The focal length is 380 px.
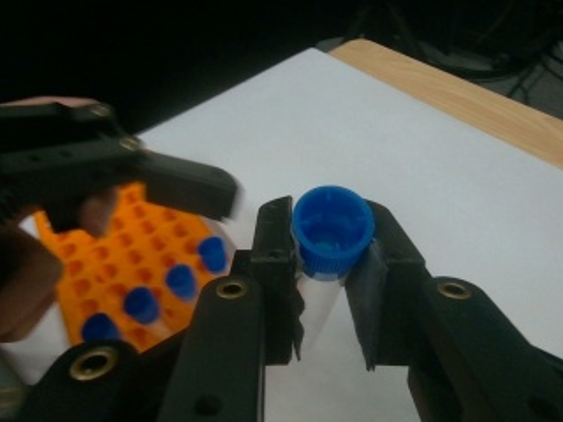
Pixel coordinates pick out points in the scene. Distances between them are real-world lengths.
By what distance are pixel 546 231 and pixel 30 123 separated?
0.371 metres

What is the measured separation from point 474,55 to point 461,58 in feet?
0.145

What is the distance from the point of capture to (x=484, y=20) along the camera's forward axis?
4.402 feet

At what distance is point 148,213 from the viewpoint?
336 mm

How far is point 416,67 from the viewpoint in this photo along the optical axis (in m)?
0.547

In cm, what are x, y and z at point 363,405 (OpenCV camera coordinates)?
(5.5, 13.1, 25.7)

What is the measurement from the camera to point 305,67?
552 millimetres

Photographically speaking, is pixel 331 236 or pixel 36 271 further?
pixel 36 271

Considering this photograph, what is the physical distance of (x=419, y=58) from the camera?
1.499 meters

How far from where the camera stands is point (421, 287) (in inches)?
2.84

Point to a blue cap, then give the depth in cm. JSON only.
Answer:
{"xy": [333, 231], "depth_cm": 9.0}

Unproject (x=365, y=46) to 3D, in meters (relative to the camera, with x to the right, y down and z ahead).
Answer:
(0.133, -0.261, 0.604)

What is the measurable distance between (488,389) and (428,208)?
1.077ft

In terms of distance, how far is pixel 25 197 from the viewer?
139 mm

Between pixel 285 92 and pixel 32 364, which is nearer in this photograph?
pixel 32 364

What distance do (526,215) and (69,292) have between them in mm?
387

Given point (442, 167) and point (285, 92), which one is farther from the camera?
point (285, 92)

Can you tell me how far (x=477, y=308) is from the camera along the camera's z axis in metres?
0.065
